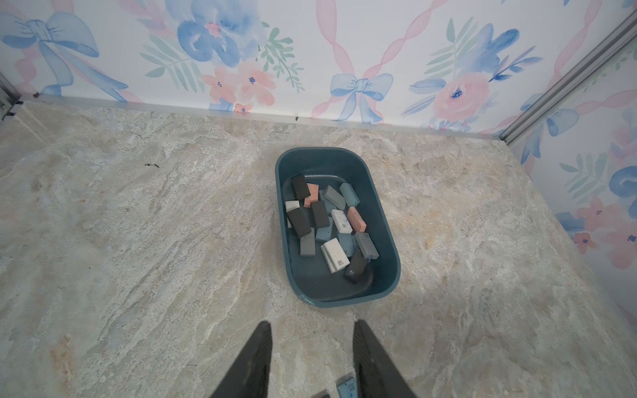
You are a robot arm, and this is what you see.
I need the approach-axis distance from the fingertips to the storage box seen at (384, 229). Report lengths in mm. 231
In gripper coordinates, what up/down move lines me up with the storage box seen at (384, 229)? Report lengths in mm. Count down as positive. 105
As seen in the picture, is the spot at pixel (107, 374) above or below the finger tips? below
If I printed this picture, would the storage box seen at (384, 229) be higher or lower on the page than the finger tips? higher
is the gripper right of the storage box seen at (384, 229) no
